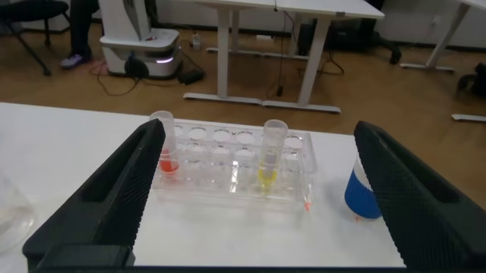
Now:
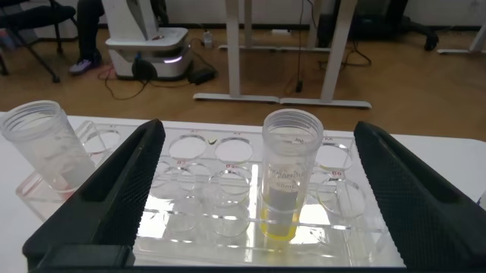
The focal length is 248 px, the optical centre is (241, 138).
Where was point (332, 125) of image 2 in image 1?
[307, 127]
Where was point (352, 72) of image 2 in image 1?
[327, 79]
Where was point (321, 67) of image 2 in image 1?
[300, 73]
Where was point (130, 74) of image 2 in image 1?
[123, 71]
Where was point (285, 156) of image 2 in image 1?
[271, 138]
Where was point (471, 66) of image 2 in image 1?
[426, 80]
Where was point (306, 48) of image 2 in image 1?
[287, 55]
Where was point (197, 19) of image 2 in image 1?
[185, 20]
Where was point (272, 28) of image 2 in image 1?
[257, 33]
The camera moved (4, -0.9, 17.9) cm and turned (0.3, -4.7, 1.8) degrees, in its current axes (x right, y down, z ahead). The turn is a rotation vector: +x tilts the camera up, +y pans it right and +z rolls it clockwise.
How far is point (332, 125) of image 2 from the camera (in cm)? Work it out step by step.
Match in image 1: (307, 127)
Lens distortion: small
Corrected for the turn = (307, 127) rotated by (-0.3, 4.7, -1.8) degrees = (329, 126)
Shift in x = 329 − 332 = -3 px, too small to triangulate
Depth ≈ 148.3 cm
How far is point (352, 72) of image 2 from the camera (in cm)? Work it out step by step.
Match in image 1: (327, 79)
Lens distortion: small
Corrected for the turn = (327, 79) rotated by (-0.3, 4.7, -1.8) degrees = (348, 75)
Shift in x = 348 − 352 = -4 px, too small to triangulate
Depth ≈ 200.4 cm
